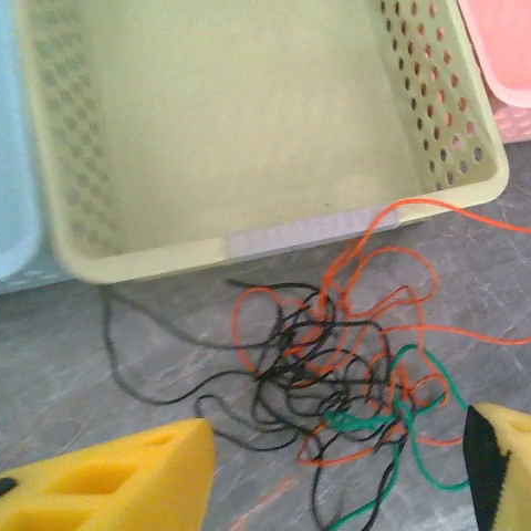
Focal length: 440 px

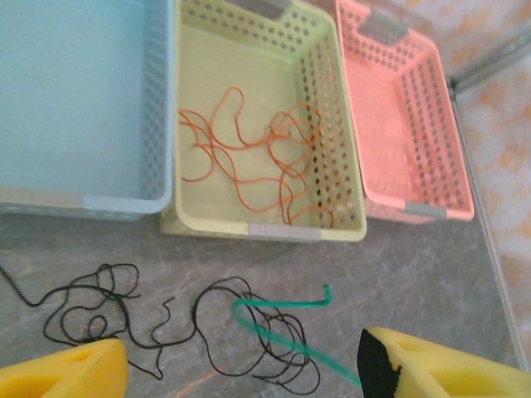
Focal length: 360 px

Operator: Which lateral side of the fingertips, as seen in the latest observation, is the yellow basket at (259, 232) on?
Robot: Right.
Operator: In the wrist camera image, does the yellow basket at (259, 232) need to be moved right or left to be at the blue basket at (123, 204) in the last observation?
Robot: Left.
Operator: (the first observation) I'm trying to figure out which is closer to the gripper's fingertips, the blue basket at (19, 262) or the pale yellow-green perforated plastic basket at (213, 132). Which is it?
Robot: The blue basket.
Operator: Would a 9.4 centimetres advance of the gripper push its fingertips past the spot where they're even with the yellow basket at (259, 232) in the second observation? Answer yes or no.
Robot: No.
